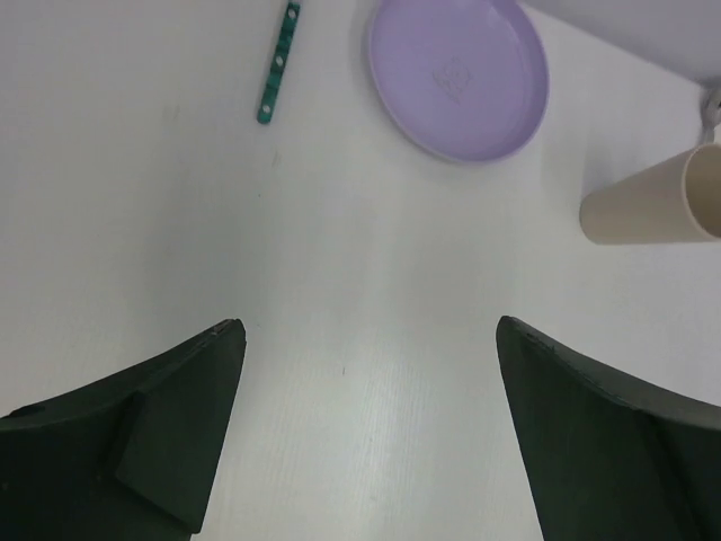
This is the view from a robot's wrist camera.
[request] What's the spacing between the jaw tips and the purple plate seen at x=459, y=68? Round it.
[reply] 38 cm
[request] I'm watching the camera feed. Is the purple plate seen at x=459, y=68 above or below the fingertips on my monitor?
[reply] above
